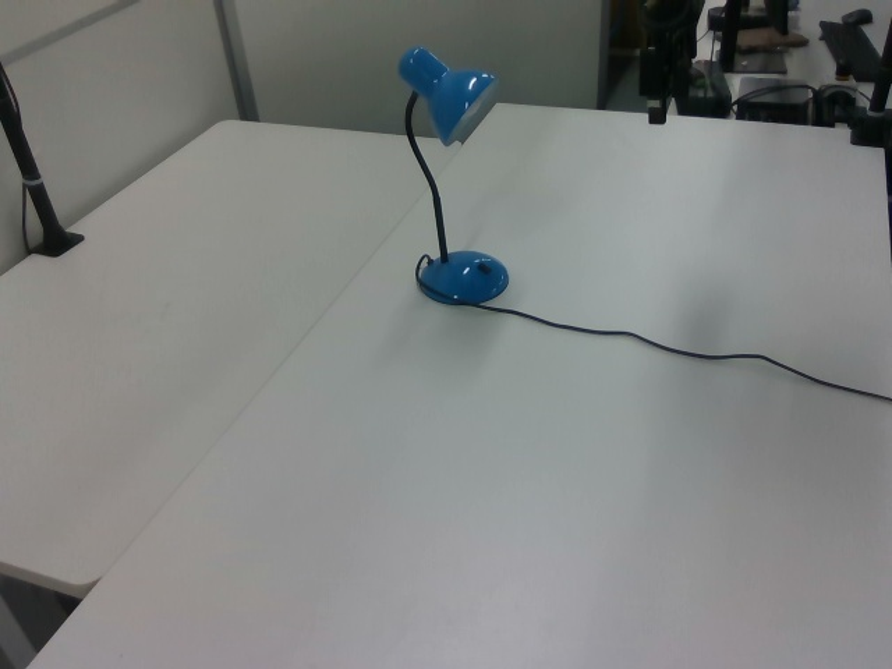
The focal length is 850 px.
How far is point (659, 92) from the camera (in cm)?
104.8
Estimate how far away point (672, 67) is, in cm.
106.0
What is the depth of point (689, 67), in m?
1.13
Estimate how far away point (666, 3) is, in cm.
101.8
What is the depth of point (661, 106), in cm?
108.0
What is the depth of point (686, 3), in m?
1.02
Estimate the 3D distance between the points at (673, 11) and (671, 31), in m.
0.03
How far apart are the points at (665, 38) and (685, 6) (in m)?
0.04
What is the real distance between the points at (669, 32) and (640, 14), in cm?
4.3
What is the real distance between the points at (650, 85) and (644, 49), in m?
0.06
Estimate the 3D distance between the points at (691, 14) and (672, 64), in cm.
6.1
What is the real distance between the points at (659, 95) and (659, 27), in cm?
8.0
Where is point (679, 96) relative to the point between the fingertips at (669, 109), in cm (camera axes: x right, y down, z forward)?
2.1, -2.5, 2.8
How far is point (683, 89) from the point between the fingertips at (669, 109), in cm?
4.4
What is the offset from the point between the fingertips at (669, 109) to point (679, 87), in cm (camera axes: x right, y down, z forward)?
1.9, -3.6, 2.1
